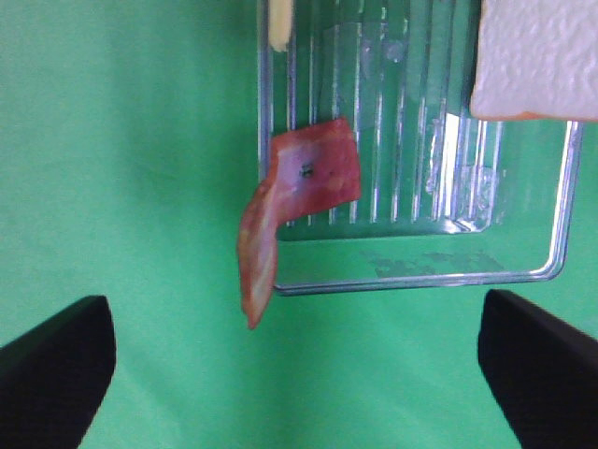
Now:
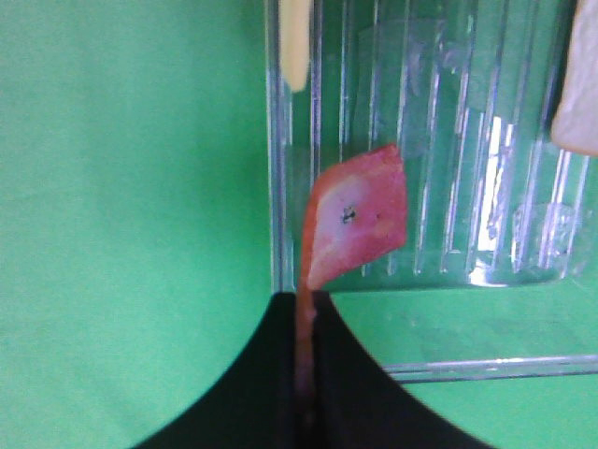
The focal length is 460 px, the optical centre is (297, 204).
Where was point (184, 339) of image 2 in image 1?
[186, 283]
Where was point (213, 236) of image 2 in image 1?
[211, 194]
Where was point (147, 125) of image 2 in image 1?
[158, 103]
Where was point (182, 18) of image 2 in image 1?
[188, 19]
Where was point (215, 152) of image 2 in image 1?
[212, 124]
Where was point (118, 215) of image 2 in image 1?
[133, 177]
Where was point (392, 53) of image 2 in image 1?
[348, 47]
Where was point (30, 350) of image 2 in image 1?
[55, 295]
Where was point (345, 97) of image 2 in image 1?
[313, 81]
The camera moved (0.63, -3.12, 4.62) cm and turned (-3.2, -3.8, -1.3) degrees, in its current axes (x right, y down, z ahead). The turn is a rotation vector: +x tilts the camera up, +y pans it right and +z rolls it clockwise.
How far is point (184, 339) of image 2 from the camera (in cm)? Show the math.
Match in image 1: (186, 283)
Lens distortion: small
Corrected for the turn = (186, 283) rotated by (3.2, 3.8, 1.3) degrees = (217, 254)
Shift in y = 254 − 339 = -85 px
Pixels from centre = 254 − 204 = 50 px
Depth = (focal length × move down − pixels from centre × move ahead) / shift = (460 × (-3.12) − 50 × 4.62) / (-85) = (-1435.2 − 231) / (-85) = -1666.2 / (-85) = 19.6 cm
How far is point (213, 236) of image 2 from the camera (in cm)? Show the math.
Match in image 1: (211, 194)
Lens distortion: small
Corrected for the turn = (211, 194) rotated by (3.2, 3.8, 1.3) degrees = (243, 167)
Shift in y = 167 − 236 = -69 px
Pixels from centre = 167 − 204 = -37 px
Depth = (focal length × move down − pixels from centre × move ahead) / shift = (460 × (-3.12) − (-37) × 4.62) / (-69) = (-1435.2 − (-170.94)) / (-69) = -1264.26 / (-69) = 18.3 cm
